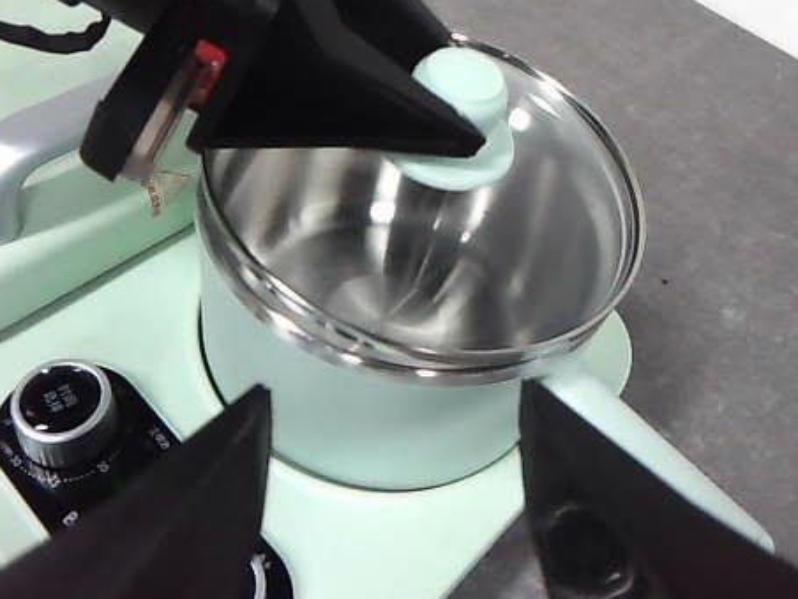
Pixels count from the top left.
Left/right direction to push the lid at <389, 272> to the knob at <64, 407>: left.
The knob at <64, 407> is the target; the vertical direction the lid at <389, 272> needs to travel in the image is down.
